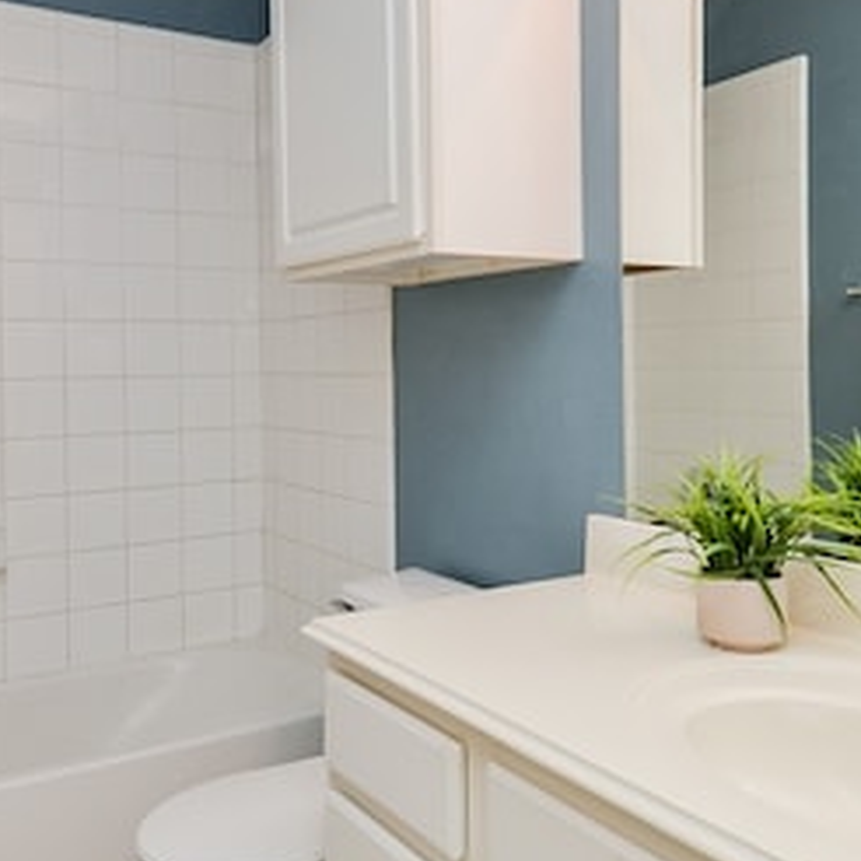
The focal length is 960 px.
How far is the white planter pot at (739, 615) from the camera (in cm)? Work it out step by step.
Edge pixels: (695, 615), (784, 615)
Actual size: about 10.9 cm
Size in the image = 784 - 695 = 89 px
Depth = focal length * actual size / size in the image = 960 * 10.9 / 89 = 117.6 cm
